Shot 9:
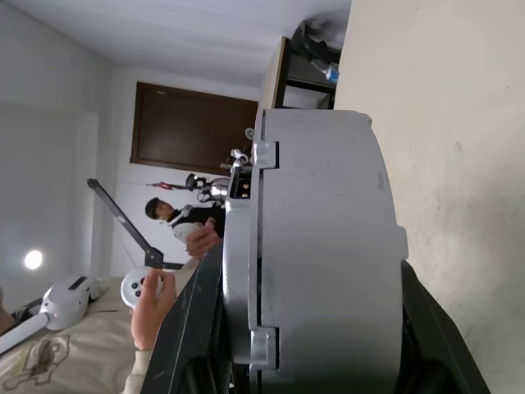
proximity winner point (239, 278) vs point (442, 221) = Point (239, 278)
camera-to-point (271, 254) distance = 6 cm
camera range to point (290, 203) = 7 cm
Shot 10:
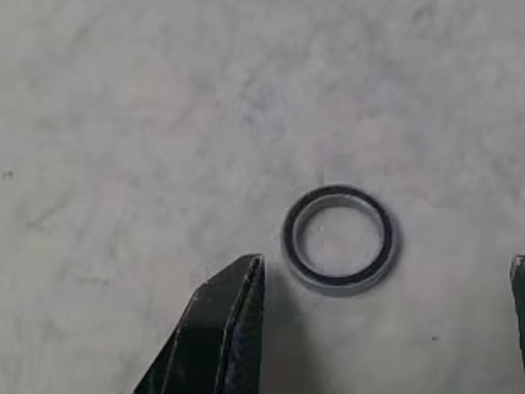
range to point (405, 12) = 14 cm
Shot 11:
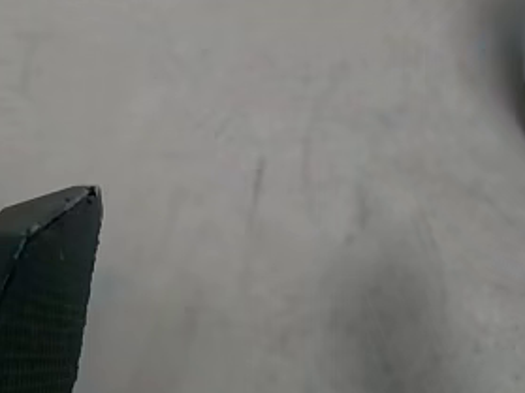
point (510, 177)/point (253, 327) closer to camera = Point (253, 327)
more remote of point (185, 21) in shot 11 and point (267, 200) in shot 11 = Point (185, 21) in shot 11
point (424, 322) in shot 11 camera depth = 14 cm
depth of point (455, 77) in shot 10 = 13 cm
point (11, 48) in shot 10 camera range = 14 cm
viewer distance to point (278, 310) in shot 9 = 6 cm
